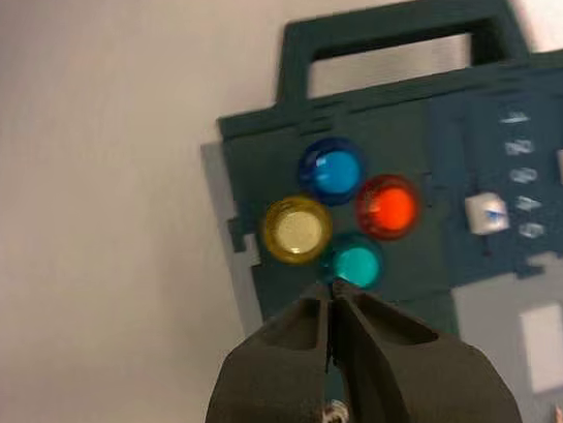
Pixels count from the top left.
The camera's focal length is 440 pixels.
(1) Seen from the camera, which is farther off, the spot at (198, 31) or the spot at (488, 342)?
1. the spot at (198, 31) 2. the spot at (488, 342)
Solution: 1
